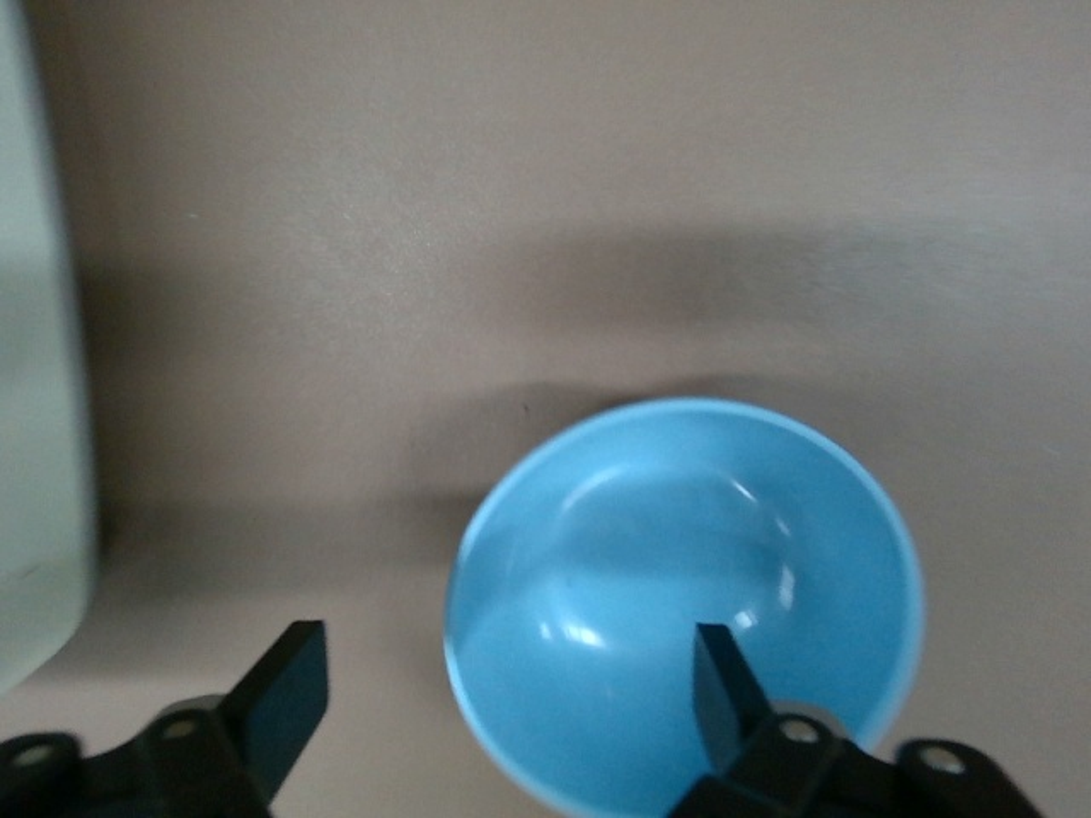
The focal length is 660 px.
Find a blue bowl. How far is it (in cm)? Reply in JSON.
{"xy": [660, 518], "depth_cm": 21.3}
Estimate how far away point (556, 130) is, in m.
0.204
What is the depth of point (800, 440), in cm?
18.4
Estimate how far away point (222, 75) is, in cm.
19.8
